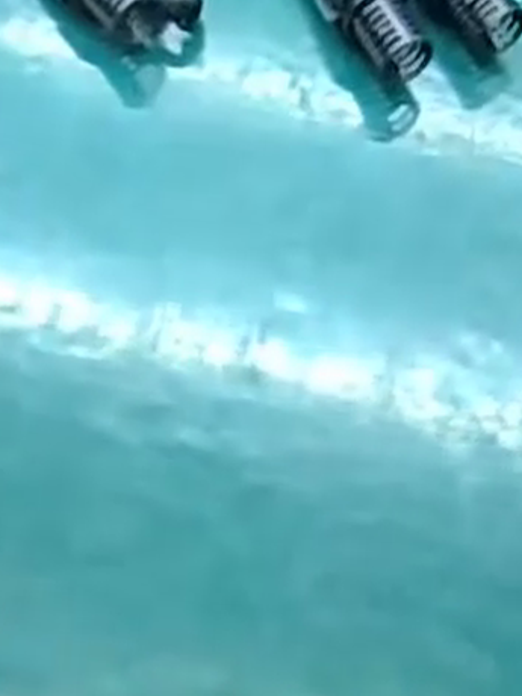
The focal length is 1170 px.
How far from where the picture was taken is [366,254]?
47.7 cm

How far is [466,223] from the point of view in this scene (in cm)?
48.2

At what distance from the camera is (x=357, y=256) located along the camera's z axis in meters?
0.48

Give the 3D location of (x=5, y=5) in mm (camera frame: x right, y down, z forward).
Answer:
(-117, -156, 550)

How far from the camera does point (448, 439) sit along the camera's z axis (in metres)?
0.44

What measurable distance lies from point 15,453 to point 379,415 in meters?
0.14

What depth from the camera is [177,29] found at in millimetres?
544

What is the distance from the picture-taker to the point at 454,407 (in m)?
0.45

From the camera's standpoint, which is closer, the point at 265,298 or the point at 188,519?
the point at 188,519

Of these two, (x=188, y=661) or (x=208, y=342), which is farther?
(x=208, y=342)

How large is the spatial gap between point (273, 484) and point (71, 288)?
11.9cm

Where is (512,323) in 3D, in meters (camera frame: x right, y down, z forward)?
(0.098, -0.009, 0.463)

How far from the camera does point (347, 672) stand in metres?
0.40

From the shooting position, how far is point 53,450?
0.44 meters

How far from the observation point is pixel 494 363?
0.46m

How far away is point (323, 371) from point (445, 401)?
48mm

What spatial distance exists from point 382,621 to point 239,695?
0.06 metres

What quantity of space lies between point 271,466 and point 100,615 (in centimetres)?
8.3

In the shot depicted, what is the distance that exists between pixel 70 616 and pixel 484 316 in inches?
7.74

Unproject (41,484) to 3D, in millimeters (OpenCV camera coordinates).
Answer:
(-82, 51, 431)
